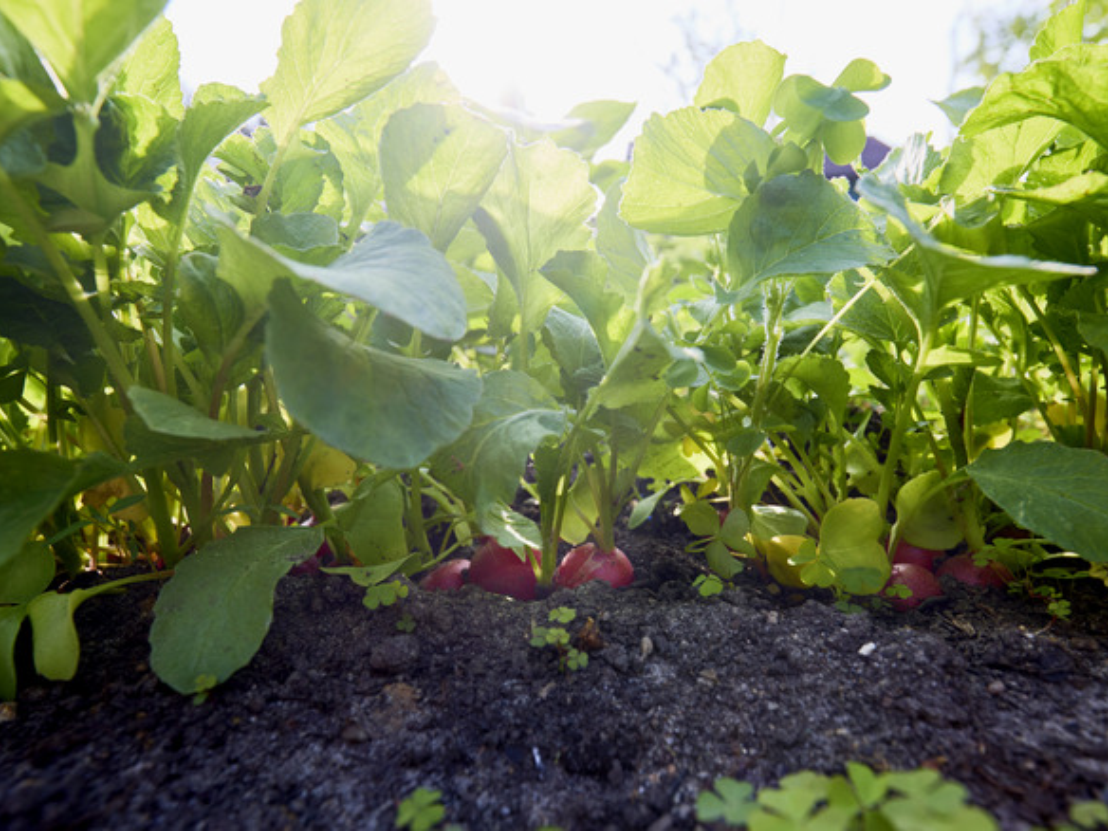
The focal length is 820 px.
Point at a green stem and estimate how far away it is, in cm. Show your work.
Pixel: (904, 420)
Endpoints: (883, 513), (928, 329)
Apparent size = √((928 − 883)² + (513 − 329)²) = 189 px
True size ≈ 7.4 cm
Depth = focal length × true size / apparent size = 820 × 7.4 / 189 = 32.1 cm
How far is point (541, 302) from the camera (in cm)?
33.2
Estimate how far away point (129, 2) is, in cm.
21.7
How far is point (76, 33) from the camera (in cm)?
21.9
